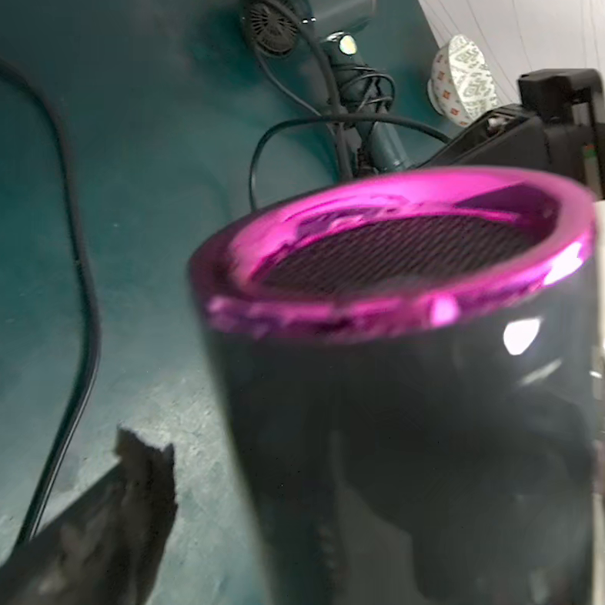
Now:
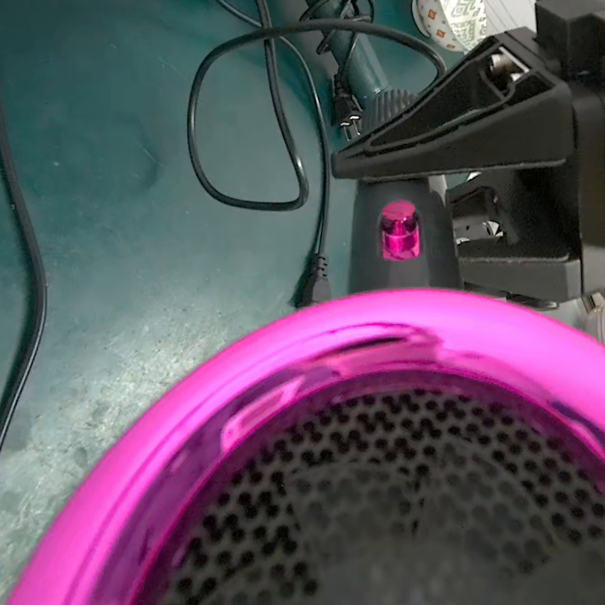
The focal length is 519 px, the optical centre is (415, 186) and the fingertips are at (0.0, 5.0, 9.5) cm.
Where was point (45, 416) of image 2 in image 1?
[91, 459]
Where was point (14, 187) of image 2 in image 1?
[80, 245]
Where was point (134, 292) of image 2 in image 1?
[174, 345]
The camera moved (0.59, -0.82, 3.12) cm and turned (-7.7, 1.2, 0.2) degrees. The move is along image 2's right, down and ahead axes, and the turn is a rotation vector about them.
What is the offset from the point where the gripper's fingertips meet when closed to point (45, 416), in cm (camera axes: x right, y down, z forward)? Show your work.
Match in image 1: (91, 459)
Lens distortion: small
With the camera's turn undone = (91, 459) rotated by (7.7, -1.2, -0.2) degrees = (96, 379)
Disparity in x = 96 - 45 = 51 px
Pixels from centre = 96 - 415 = -319 px
Depth = (focal length * move right - pixels from centre * move ahead) / disparity = (519 * 0.59 - (-319) * 3.12) / 51 = (306.21 - (-995.28)) / 51 = 1301.49 / 51 = 25.5 cm
Right of the camera: about -18.2 cm
Down from the camera: about 10.6 cm
From the fingertips = (right, down, depth) - fingertips = (-18.2, 10.6, 25.5) - (0.0, 5.0, 9.5) = (-18.2, 5.6, 16.0) cm
Would the fingertips close on that exact spot? no
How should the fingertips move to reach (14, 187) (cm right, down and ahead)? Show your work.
Match in image 1: (80, 245)
Lens distortion: small
With the camera's turn undone = (80, 245) rotated by (7.7, -1.2, -0.2) degrees = (67, 177)
Disparity in x = 67 - 14 = 53 px
Pixels from centre = 67 - 415 = -348 px
Depth = (focal length * move right - pixels from centre * move ahead) / disparity = (519 * 0.59 - (-348) * 3.12) / 53 = (306.21 - (-1085.76)) / 53 = 1391.97 / 53 = 26.3 cm
Right of the camera = (x - centre x) * depth / focal length = (14 - 415) * 26.3 / 519 = -20.3 cm
Down from the camera = (y - centre y) * depth / focal length = (187 - 186) * 26.3 / 519 = 0.1 cm
From the fingertips = (right, down, depth) - fingertips = (-20.3, 0.1, 26.3) - (0.0, 5.0, 9.5) = (-20.3, -4.9, 16.8) cm
Would the fingertips close on that exact spot? no
